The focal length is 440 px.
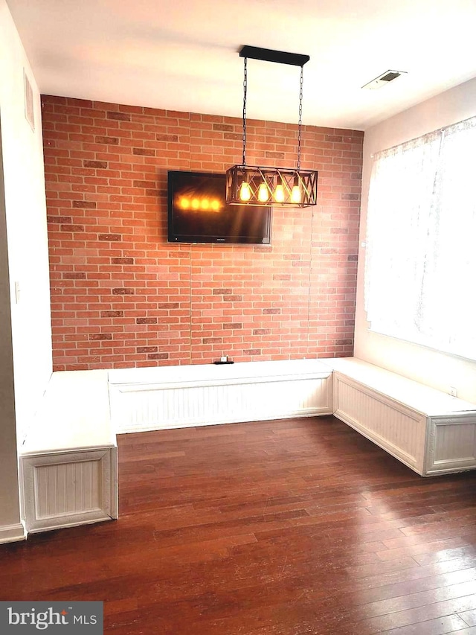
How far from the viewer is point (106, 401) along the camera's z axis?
3322mm

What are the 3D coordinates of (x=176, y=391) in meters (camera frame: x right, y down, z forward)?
(-0.56, 0.67, 4.03)

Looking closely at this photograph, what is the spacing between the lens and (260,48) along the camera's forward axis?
9.30 ft

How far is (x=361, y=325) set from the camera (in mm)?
4773

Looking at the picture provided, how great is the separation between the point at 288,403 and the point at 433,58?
308cm

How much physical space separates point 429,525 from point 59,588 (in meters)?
2.08

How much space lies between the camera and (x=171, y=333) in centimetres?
433

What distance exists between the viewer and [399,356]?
13.7 feet

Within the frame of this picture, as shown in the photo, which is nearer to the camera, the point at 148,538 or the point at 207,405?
the point at 148,538

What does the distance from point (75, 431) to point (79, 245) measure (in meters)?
1.90

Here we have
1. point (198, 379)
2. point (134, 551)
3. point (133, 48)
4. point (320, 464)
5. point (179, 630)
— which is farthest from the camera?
point (198, 379)

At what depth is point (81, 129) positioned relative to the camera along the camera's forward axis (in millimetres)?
3893

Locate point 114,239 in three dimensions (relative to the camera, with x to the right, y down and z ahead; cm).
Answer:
(-115, -72, 408)

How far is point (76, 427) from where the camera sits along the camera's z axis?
2.82 meters

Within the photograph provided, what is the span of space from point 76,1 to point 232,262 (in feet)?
8.21

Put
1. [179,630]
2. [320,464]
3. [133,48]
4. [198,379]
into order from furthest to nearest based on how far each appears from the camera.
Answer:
1. [198,379]
2. [320,464]
3. [133,48]
4. [179,630]

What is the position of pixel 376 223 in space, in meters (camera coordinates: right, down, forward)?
(1.40, -0.94, 4.43)

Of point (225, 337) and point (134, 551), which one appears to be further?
point (225, 337)

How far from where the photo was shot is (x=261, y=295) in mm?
4555

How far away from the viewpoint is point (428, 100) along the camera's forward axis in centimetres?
371

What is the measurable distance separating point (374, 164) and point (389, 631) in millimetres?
3913

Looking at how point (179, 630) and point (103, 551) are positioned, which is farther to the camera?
point (103, 551)

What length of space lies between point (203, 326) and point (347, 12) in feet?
9.28
